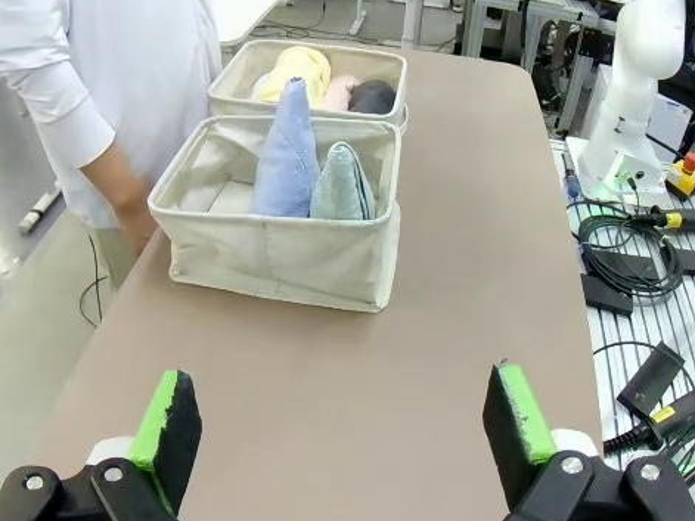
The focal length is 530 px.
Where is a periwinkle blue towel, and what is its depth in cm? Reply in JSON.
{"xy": [289, 170], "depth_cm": 64.0}
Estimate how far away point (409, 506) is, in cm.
45.8
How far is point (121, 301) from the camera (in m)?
0.635
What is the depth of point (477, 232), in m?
0.742
